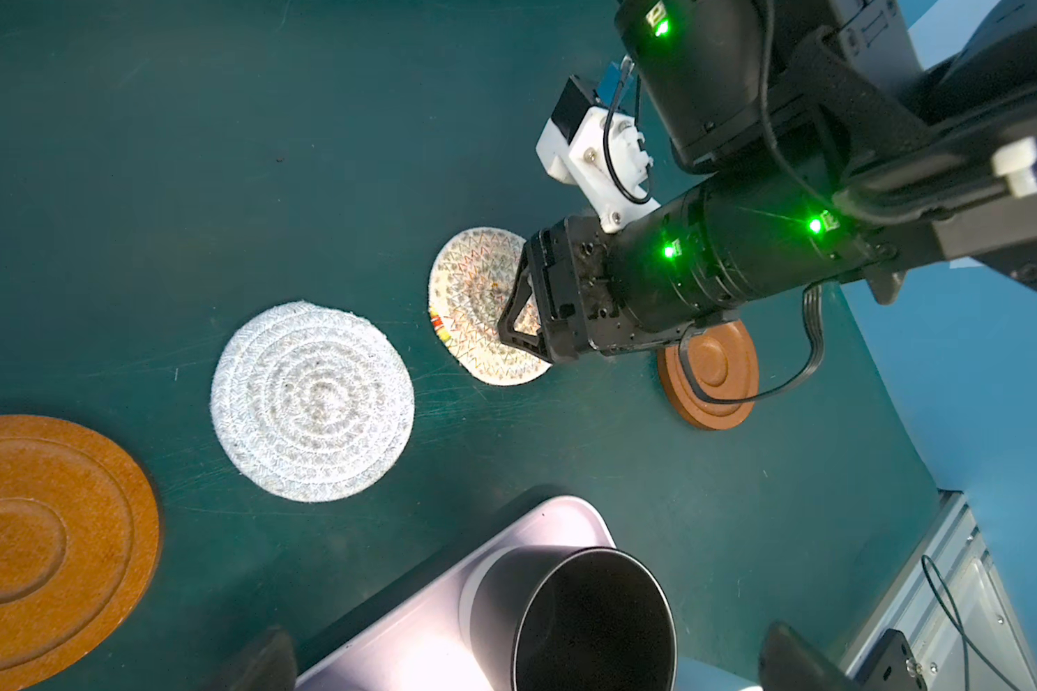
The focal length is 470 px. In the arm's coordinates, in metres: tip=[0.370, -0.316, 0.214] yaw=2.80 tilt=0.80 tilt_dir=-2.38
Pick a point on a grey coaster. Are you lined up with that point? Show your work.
Grey coaster: pixel (313, 387)
Where the gripper would land if it went straight down: (372, 550)
Gap right in the picture ≈ -0.039 m
Gap up in the picture ≈ 0.084 m
Picture right, in the arm's axes = (cos(yaw), sin(yaw)) = (cos(2.80), sin(2.80)) = (-0.942, 0.335)
Picture up, in the arm's axes = (-sin(yaw), cos(yaw)) = (-0.335, -0.942)
Move = gap right × picture right + gap up × picture up = -0.039 × (-0.942, 0.335) + 0.084 × (-0.335, -0.942) = (0.009, -0.092) m
Target = tip + move = (0.370, -0.316) + (0.009, -0.092) = (0.379, -0.408) m
Distance to move = √(0.009² + (-0.092)²) = 0.092 m
Lined up (within 0.02 m)? 0.092 ≥ 0.02, so no
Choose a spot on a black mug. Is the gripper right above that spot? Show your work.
Black mug: pixel (564, 610)
Where the gripper would land if it went straight down: (372, 550)
Gap right in the picture ≈ 0.114 m
Gap up in the picture ≈ -0.038 m
Picture right, in the arm's axes = (cos(yaw), sin(yaw)) = (cos(2.80), sin(2.80)) = (-0.942, 0.335)
Picture up, in the arm's axes = (-sin(yaw), cos(yaw)) = (-0.335, -0.942)
Move = gap right × picture right + gap up × picture up = 0.114 × (-0.942, 0.335) + (-0.038) × (-0.335, -0.942) = (-0.095, 0.074) m
Target = tip + move = (0.370, -0.316) + (-0.095, 0.074) = (0.275, -0.242) m
Distance to move = √((-0.095)² + 0.074²) = 0.120 m
Lined up (within 0.02 m)? 0.120 ≥ 0.02, so no
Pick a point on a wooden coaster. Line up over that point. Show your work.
Wooden coaster: pixel (11, 509)
Where the gripper would land if it went straight down: (372, 550)
Gap right in the picture ≈ -0.155 m
Gap up in the picture ≈ 0.024 m
Picture right, in the arm's axes = (cos(yaw), sin(yaw)) = (cos(2.80), sin(2.80)) = (-0.942, 0.335)
Picture up, in the arm's axes = (-sin(yaw), cos(yaw)) = (-0.335, -0.942)
Move = gap right × picture right + gap up × picture up = -0.155 × (-0.942, 0.335) + 0.024 × (-0.335, -0.942) = (0.138, -0.075) m
Target = tip + move = (0.370, -0.316) + (0.138, -0.075) = (0.508, -0.391) m
Distance to move = √(0.138² + (-0.075)²) = 0.157 m
Lined up already (within 0.02 m)? 0.157 ≥ 0.02, so no
